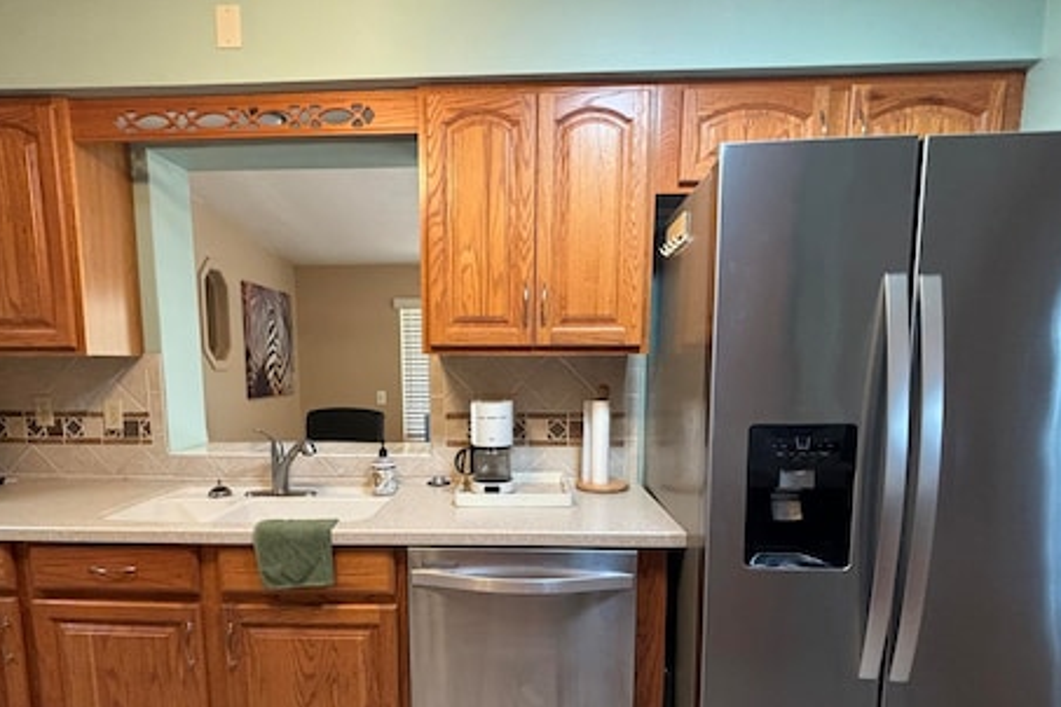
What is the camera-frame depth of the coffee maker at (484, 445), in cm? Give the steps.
Opposite edges: (486, 400), (482, 492)
True size across the view ≈ 30.0 cm
Apparent size = √((486 - 482)² + (492 - 400)²) = 92 px
Focal length ≈ 660 px
Depth = focal length · true size / apparent size = 660 · 30.0 / 92 = 215.2 cm
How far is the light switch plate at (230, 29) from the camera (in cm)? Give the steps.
Opposite edges: (227, 3), (229, 49)
True size across the view ≈ 13.5 cm
Apparent size = √((229 - 227)² + (49 - 3)²) = 46 px
Depth = focal length · true size / apparent size = 660 · 13.5 / 46 = 193.7 cm
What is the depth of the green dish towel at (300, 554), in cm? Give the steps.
Opposite edges: (254, 554), (333, 554)
True size across the view ≈ 21.5 cm
Apparent size = 333 - 254 = 79 px
Depth = focal length · true size / apparent size = 660 · 21.5 / 79 = 179.6 cm
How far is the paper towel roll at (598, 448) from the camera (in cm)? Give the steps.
Opposite edges: (597, 399), (596, 487)
True size across the view ≈ 29.2 cm
Apparent size = √((597 - 596)² + (487 - 399)²) = 88 px
Depth = focal length · true size / apparent size = 660 · 29.2 / 88 = 219.0 cm
